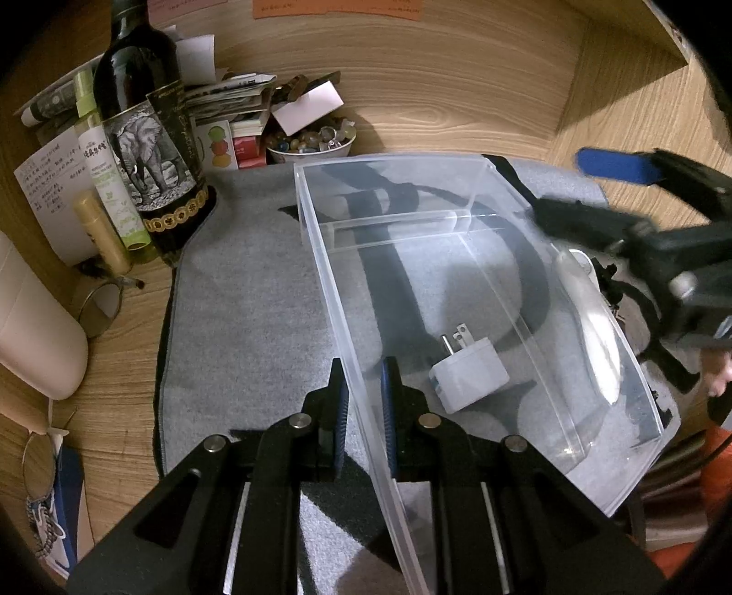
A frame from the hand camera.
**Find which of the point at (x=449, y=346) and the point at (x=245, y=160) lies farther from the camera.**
the point at (x=245, y=160)

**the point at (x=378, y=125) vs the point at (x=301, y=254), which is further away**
the point at (x=378, y=125)

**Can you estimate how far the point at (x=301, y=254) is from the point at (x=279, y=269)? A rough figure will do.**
about 0.02 m

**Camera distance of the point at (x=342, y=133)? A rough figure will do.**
about 0.28 m

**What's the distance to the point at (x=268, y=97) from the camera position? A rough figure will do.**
about 0.22 m

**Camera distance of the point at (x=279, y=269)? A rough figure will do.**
about 0.22 m

